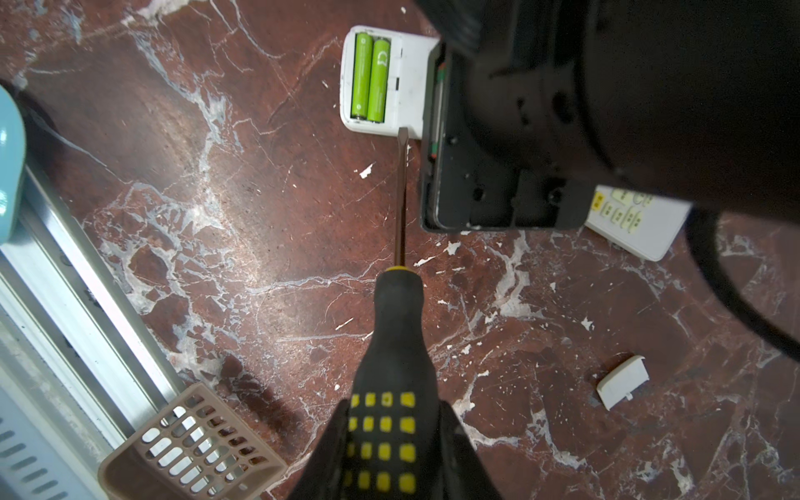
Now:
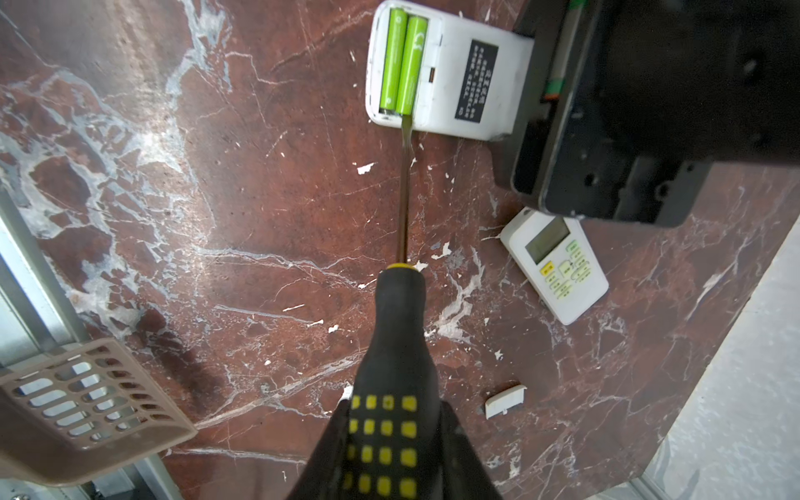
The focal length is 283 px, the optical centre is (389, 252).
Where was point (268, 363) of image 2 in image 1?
[337, 387]
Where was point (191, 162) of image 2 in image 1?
[228, 218]
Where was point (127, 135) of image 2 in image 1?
[182, 213]
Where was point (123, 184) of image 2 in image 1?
[187, 253]
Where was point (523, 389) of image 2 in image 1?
[640, 360]
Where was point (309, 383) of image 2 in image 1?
hidden
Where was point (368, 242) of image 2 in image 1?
[392, 239]
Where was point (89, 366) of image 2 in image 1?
[194, 420]
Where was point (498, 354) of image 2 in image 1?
[586, 323]
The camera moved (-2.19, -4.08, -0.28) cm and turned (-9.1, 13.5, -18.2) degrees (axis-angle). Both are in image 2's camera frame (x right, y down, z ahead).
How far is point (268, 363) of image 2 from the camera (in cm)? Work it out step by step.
Same point in image 1: (337, 387)
Lens distortion: small, but non-square pixels can throw off triangulation
Depth ~ 21.9 cm
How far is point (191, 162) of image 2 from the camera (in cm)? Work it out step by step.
Same point in image 1: (228, 218)
Lens distortion: small
With the camera's turn undone = (228, 218) rotated by (9.1, -13.5, 18.2) degrees = (146, 87)
Parallax in y = 87 - 162 = -75 px
Pixels from centre = 87 - 252 = -165 px
Depth = (focal length * move down - pixels from centre * move ahead) / parallax = (283 * (-4.08) - (-165) * (-0.28)) / (-75) = (-1154.64 - 46.2) / (-75) = -1200.84 / (-75) = 16.0 cm
